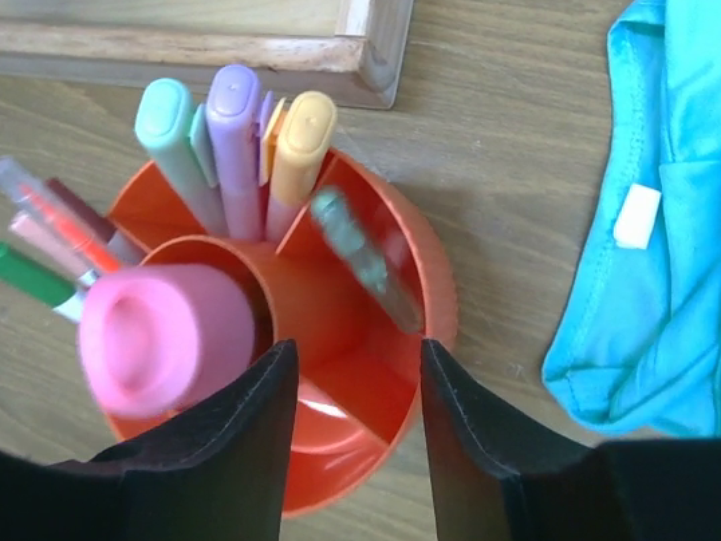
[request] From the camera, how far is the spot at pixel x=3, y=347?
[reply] 37.0 cm
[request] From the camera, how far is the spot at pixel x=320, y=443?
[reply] 25.7 cm
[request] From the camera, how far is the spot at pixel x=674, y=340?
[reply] 22.0 cm
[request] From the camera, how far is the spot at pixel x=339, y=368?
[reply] 20.7 cm
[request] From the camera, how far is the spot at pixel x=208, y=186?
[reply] 19.6 cm
